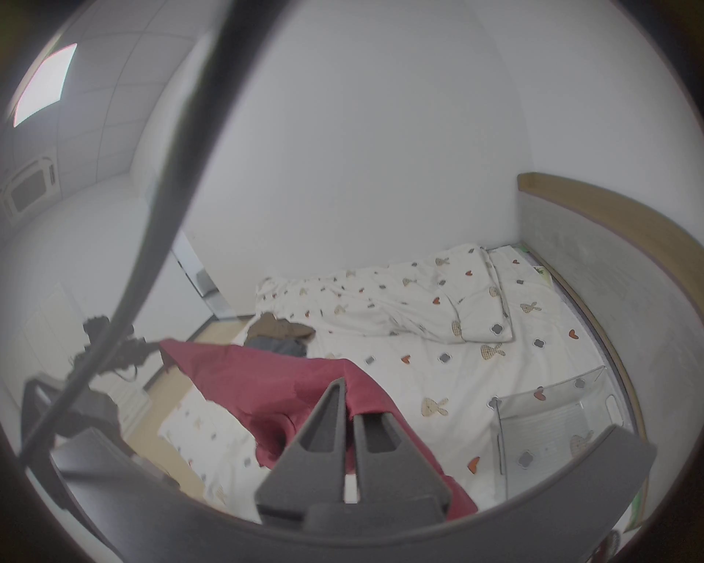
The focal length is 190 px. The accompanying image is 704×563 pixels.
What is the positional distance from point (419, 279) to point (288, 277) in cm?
111.7

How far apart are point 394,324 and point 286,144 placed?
123.9cm

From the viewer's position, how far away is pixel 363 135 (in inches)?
35.44

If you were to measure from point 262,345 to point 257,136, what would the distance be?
133.1 centimetres

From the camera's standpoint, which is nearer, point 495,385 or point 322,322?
point 495,385

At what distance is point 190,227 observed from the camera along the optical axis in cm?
172.3

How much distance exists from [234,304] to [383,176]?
2.237 m

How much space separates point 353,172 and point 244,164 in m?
0.846

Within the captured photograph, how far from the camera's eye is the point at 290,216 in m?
1.295

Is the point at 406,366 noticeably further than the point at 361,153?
No

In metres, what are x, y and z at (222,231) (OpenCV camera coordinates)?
(-1.243, -0.492, 1.587)

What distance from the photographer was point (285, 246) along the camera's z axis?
1.451 metres

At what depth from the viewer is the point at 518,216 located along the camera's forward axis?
2.826 feet

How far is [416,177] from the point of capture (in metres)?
0.949

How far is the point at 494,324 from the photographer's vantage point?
1.781 ft

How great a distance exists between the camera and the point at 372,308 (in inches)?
33.38

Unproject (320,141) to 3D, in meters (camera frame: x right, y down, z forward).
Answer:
(-0.185, -0.842, 0.970)

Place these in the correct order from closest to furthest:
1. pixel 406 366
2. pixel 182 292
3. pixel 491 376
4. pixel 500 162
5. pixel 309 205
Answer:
pixel 491 376
pixel 406 366
pixel 500 162
pixel 309 205
pixel 182 292

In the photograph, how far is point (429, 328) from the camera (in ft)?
2.208

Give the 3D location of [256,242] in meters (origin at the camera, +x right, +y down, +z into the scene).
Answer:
(-0.813, -0.345, 1.519)

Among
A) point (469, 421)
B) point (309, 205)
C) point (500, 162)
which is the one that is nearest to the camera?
point (469, 421)

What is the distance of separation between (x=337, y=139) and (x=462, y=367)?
1259 millimetres

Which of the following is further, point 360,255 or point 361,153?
point 360,255
